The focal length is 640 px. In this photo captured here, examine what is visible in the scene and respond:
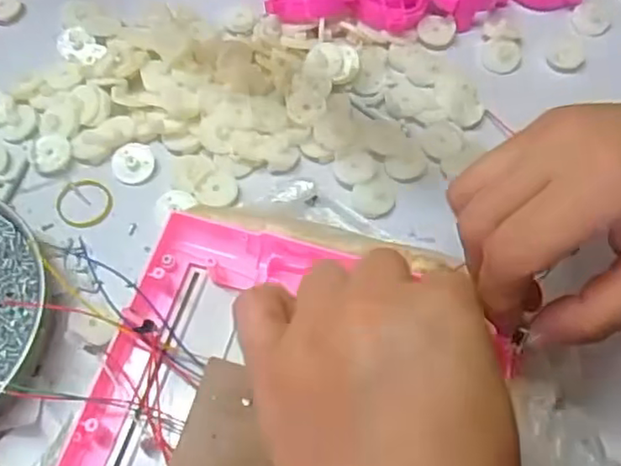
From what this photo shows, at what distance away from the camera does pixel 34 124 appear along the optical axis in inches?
14.54

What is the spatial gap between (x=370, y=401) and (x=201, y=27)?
0.291m

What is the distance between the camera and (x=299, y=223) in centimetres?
30.2

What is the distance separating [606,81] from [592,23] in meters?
0.041

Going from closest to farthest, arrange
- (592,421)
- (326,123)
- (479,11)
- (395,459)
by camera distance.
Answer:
(395,459), (592,421), (326,123), (479,11)

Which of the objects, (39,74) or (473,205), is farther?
(39,74)

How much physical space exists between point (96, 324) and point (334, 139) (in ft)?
0.519

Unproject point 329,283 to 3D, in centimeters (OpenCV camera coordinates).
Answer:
(0.7, 1.8, 22.9)

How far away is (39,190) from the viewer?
1.155ft

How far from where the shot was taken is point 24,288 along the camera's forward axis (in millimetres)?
308

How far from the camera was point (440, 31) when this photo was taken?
401 millimetres

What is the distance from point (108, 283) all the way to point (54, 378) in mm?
53

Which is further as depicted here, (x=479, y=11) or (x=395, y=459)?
(x=479, y=11)

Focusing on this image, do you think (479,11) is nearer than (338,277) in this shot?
No

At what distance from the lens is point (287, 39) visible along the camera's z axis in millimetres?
390

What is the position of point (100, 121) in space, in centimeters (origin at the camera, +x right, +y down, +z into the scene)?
(-12.0, -6.4, 36.6)

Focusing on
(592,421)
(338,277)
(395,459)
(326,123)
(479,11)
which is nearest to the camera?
(395,459)

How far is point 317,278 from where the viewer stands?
0.784 ft

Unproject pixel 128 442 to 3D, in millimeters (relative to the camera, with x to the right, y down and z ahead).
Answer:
(-74, 85, 260)

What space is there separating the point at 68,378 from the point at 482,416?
0.664ft

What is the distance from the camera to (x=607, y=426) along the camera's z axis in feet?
0.969

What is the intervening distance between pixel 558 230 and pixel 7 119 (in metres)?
0.305

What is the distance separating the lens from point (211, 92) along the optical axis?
0.368 metres
